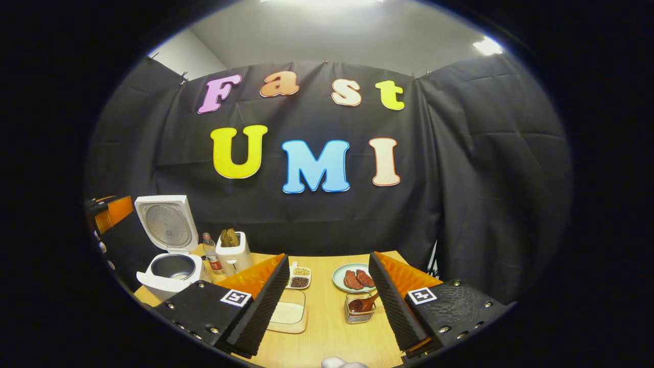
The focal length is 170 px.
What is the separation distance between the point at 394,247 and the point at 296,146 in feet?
2.82

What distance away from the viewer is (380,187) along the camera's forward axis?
87.9 cm

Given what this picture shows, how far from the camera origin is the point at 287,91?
79.5 cm

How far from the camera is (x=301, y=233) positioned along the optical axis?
844 mm

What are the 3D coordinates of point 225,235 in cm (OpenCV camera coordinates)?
(-41.2, 21.9, 54.1)

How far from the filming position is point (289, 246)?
83.8cm

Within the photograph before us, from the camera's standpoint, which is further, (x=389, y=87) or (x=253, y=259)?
(x=389, y=87)

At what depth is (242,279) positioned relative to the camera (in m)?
0.09

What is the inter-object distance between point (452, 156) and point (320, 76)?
986mm

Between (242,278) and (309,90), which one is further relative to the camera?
(309,90)

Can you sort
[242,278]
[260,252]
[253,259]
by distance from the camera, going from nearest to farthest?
[242,278] → [253,259] → [260,252]

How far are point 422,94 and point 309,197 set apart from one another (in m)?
1.18

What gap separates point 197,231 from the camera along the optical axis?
0.74m

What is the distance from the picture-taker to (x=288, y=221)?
83.5cm

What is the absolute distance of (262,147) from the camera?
79.6 cm

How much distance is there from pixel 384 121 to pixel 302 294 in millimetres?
1059

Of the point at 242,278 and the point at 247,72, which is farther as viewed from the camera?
the point at 247,72

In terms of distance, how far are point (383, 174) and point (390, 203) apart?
0.615ft

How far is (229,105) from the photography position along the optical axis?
743 millimetres

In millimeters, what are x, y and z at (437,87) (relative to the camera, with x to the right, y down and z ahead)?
(802, -835, 790)

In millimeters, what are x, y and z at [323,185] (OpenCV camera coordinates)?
(-24, -10, 854)

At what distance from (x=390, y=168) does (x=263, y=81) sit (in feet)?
3.22

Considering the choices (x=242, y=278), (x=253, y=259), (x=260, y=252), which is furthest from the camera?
(x=260, y=252)
